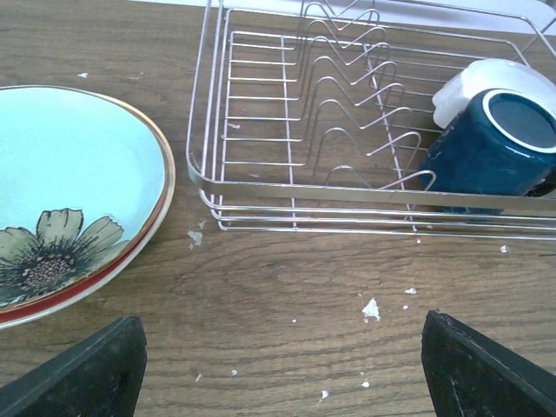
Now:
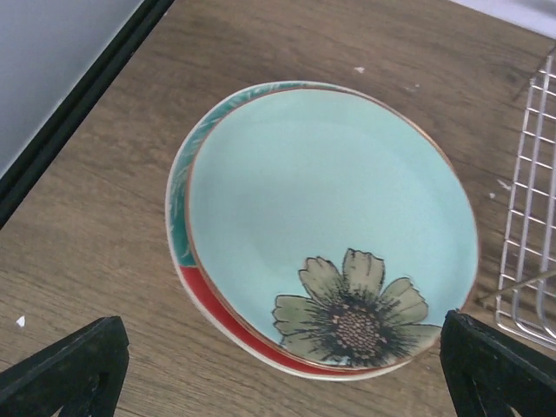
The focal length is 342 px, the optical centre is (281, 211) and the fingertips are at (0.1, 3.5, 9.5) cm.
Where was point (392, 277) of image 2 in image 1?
[91, 220]
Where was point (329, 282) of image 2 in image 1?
[21, 245]
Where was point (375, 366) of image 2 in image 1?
[51, 291]
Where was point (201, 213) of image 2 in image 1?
out of view
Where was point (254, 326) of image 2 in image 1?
out of view
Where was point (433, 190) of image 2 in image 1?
[128, 140]
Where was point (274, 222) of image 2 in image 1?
out of view
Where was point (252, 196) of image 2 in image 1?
out of view
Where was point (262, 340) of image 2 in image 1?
out of view
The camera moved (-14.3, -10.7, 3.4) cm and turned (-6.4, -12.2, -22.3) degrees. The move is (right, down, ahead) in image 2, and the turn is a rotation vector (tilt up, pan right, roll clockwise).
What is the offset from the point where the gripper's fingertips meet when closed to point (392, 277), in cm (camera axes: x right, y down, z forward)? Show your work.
Same point in image 1: (91, 220)
Lens distortion: small
With the camera's turn undone = (91, 220) rotated by (6.4, 12.2, 22.3) degrees = (191, 129)
Shift in x = 191 - 392 = -201 px
Pixels from centre = 191 - 281 = -90 px
Depth = (focal length × move right - pixels from centre × move ahead) / shift = (342 × (-14.3) - (-90) × 3.4) / (-201) = (-4890.6 - (-306)) / (-201) = -4584.6 / (-201) = 22.8 cm
Right of the camera = (x - centre x) × depth / focal length = (392 - 281) × 22.8 / 342 = 7.4 cm
Down from the camera = (y - centre y) × depth / focal length = (277 - 211) × 22.8 / 342 = 4.4 cm
Offset = (right, down, depth) - fingertips = (7.4, 4.4, 22.8) - (0.1, 3.5, 9.5) = (7.3, 0.9, 13.3) cm
Is that point where the fingertips would close? no
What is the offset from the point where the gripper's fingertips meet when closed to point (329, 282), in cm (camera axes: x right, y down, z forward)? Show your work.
Same point in image 1: (21, 245)
Lens distortion: small
With the camera's turn undone = (21, 245) rotated by (6.4, 12.2, 22.3) degrees = (130, 129)
Shift in x = 130 - 329 = -199 px
Pixels from centre = 130 - 281 = -151 px
Depth = (focal length × move right - pixels from centre × move ahead) / shift = (342 × (-14.3) - (-151) × 3.4) / (-199) = (-4890.6 - (-513.4)) / (-199) = -4377.2 / (-199) = 22.0 cm
Right of the camera = (x - centre x) × depth / focal length = (329 - 281) × 22.0 / 342 = 3.1 cm
Down from the camera = (y - centre y) × depth / focal length = (282 - 211) × 22.0 / 342 = 4.6 cm
Offset = (right, down, depth) - fingertips = (3.1, 4.6, 22.0) - (0.1, 3.5, 9.5) = (3.0, 1.1, 12.5) cm
Is that point where the fingertips would close? no
